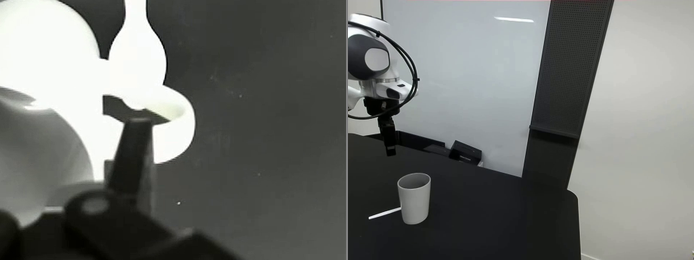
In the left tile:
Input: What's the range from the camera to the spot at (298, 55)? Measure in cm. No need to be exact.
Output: 36 centimetres
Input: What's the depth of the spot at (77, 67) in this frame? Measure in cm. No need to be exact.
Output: 26 centimetres
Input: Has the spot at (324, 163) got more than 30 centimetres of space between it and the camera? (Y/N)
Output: Y
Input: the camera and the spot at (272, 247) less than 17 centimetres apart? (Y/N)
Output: N
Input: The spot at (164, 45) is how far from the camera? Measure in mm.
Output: 352 millimetres
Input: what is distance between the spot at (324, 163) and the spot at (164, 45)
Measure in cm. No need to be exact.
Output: 13 centimetres
